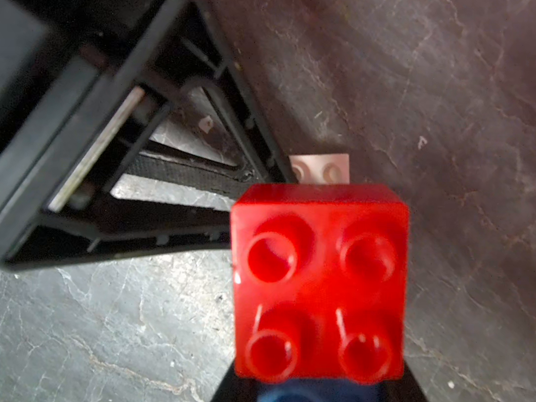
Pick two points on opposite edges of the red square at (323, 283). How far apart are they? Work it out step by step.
True size ~ 3.1 cm
Edges: (234, 283), (405, 283)
Apparent size = 405 - 234 = 171 px
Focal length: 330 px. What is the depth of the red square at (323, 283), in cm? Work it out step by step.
Distance = focal length * true size / apparent size = 330 * 3.1 / 171 = 6.0 cm
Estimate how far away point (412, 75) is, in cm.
16.0
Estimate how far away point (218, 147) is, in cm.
16.0
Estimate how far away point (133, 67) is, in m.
0.06
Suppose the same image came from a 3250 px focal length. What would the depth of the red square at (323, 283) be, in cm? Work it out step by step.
Distance = focal length * true size / apparent size = 3250 * 3.1 / 171 = 58.9 cm
